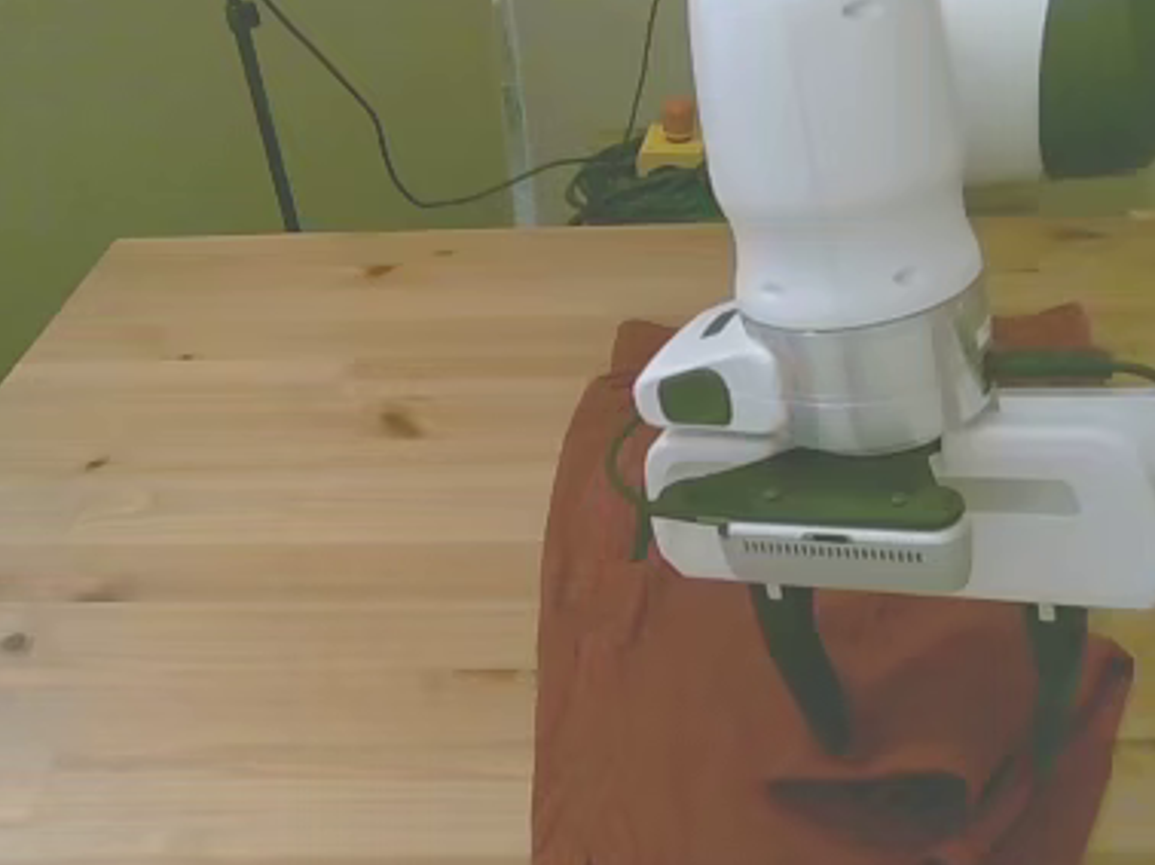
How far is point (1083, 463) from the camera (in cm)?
40.8
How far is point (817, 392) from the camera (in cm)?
41.0
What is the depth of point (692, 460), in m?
0.478
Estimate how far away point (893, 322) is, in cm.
39.8
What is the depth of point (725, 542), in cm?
49.0
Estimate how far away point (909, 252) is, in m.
0.392
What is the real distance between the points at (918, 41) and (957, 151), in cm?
4.2
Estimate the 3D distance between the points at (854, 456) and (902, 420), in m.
0.031
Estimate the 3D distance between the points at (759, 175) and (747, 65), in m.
0.035
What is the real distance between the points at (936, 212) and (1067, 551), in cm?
13.2
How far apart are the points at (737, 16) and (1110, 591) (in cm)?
23.8
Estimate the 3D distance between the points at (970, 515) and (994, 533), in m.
0.011
